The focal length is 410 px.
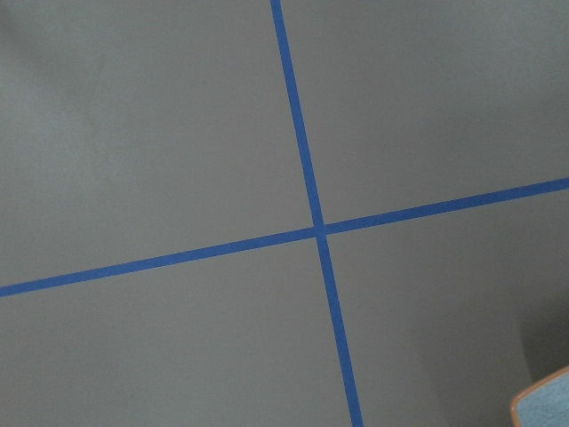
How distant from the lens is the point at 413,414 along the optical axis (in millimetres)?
368

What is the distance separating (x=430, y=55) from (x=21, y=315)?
0.485 meters

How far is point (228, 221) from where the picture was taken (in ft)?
1.332

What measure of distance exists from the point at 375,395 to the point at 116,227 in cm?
29.8

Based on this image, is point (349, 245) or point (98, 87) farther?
point (98, 87)

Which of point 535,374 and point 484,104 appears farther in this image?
point 484,104

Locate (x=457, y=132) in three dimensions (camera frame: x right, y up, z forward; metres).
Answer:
(0.165, 0.078, 0.393)

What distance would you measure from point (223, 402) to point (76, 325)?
6.51 inches

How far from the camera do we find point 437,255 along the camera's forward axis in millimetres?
382

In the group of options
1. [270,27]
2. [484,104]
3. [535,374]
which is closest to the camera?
[535,374]

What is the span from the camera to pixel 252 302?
39.5 cm

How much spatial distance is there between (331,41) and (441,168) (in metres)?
0.168

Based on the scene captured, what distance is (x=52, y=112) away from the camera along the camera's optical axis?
1.441ft

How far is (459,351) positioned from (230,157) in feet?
0.919

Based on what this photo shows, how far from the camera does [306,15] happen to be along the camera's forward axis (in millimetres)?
422

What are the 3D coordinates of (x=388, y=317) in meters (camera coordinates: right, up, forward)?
(0.095, -0.094, 0.380)

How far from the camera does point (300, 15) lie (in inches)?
16.63

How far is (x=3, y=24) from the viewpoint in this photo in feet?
1.506

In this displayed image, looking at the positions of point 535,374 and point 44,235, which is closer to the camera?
point 535,374

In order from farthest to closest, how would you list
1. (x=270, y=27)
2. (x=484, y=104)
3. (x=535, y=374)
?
(x=270, y=27), (x=484, y=104), (x=535, y=374)

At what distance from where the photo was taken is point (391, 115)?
1.316ft

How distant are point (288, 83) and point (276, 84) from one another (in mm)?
13

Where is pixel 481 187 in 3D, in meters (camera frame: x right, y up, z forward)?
(0.184, 0.026, 0.385)
